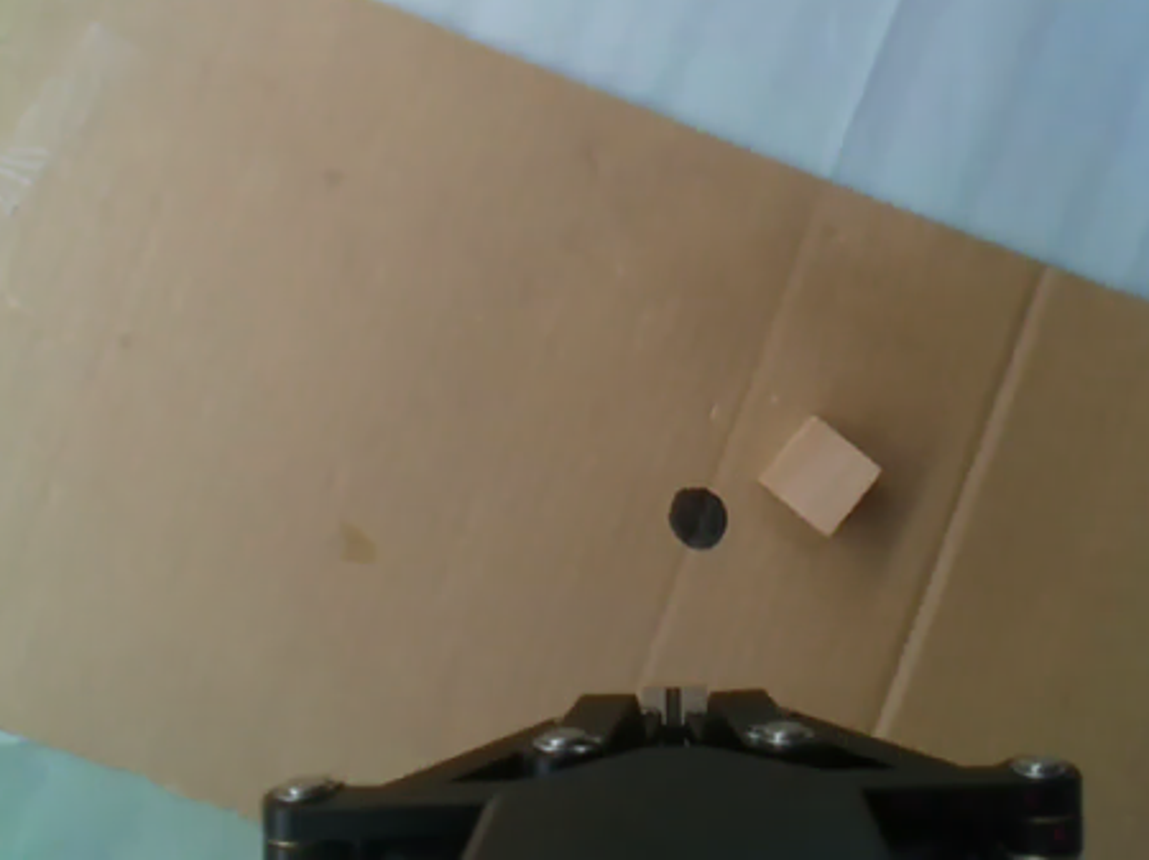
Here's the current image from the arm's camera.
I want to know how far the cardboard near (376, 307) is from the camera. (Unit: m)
Roughly 0.416 metres
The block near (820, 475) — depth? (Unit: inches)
Roughly 15.4 inches
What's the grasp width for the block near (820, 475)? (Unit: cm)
Roughly 3.0 centimetres
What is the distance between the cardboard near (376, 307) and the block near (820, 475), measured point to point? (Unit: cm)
Roughly 17.0 centimetres
